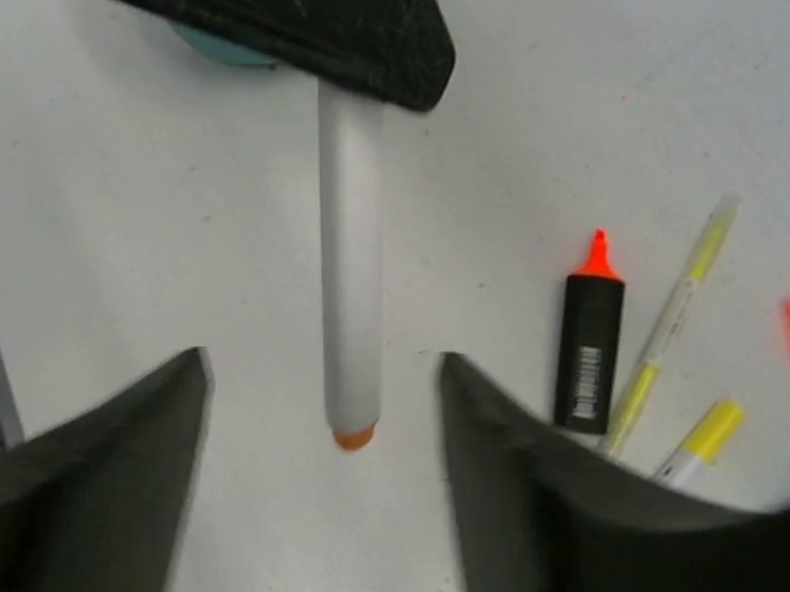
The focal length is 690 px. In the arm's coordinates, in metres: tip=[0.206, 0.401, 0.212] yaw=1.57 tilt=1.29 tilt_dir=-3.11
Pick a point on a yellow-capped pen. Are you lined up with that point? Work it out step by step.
Yellow-capped pen: at (630, 405)
Spot straight below the gripper: (334, 391)
Error right in the image: about 0.110 m
Error up in the image: about 0.033 m (measured in the arm's xy plane; from this camera angle, the point appears below the landing spot)
Image right, in the arm's axes = (cos(yaw), sin(yaw)) = (cos(1.57), sin(1.57)) = (0.001, 1.000)
Image up, in the arm's axes = (-sin(yaw), cos(yaw)) = (-1.000, 0.001)
Move = error right * image right + error up * image up = 0.110 * (0.001, 1.000) + 0.033 * (-1.000, 0.001) = (-0.033, 0.110) m
Target = tip + move = (0.206, 0.401) + (-0.033, 0.110) = (0.173, 0.511) m
Distance to move = sqrt((-0.033)^2 + 0.110^2) = 0.115 m
Lined up (within 0.02 m)? 0.115 >= 0.02, so no
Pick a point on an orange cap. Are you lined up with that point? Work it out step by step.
Orange cap: at (594, 265)
Spot straight below the gripper: (334, 391)
Error right in the image: about 0.101 m
Error up in the image: about 0.101 m
Image right, in the arm's axes = (cos(yaw), sin(yaw)) = (cos(1.57), sin(1.57)) = (0.001, 1.000)
Image up, in the arm's axes = (-sin(yaw), cos(yaw)) = (-1.000, 0.001)
Move = error right * image right + error up * image up = 0.101 * (0.001, 1.000) + 0.101 * (-1.000, 0.001) = (-0.101, 0.101) m
Target = tip + move = (0.206, 0.401) + (-0.101, 0.101) = (0.105, 0.502) m
Distance to move = sqrt((-0.101)^2 + 0.101^2) = 0.143 m
Lined up (within 0.02 m)? 0.143 >= 0.02, so no
